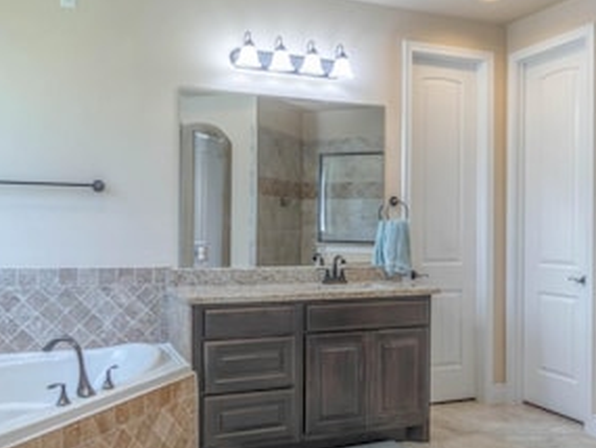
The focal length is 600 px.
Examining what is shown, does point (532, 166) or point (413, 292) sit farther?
point (532, 166)

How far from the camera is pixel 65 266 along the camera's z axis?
3019 millimetres

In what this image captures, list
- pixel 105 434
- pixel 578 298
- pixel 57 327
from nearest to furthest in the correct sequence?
1. pixel 105 434
2. pixel 57 327
3. pixel 578 298

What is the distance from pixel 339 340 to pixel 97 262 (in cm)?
130

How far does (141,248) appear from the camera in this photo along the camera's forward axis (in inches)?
124

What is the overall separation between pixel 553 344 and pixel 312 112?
2076 millimetres

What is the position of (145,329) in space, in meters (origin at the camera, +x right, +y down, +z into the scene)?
(-0.79, 0.55, 3.14)

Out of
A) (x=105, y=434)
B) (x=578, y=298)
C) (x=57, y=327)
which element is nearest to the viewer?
(x=105, y=434)

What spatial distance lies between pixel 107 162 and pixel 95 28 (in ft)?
2.23

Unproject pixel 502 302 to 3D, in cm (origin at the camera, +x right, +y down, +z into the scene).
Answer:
(138, 53, 406)

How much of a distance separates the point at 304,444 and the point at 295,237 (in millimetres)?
1140

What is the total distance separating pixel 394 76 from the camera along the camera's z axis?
376cm

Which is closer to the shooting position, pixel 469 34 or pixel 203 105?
pixel 203 105

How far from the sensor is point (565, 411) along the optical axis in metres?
3.69

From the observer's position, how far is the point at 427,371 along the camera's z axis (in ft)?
10.7

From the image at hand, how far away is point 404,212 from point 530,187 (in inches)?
35.3

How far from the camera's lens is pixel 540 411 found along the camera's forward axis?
3.84 metres

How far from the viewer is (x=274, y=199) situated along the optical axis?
3459 millimetres

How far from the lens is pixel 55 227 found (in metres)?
3.01

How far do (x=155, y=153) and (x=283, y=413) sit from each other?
4.86 feet

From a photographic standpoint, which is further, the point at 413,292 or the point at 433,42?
the point at 433,42

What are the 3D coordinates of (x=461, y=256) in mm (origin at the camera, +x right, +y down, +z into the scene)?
(1079, 215, 4001)

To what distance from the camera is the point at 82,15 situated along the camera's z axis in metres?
3.05
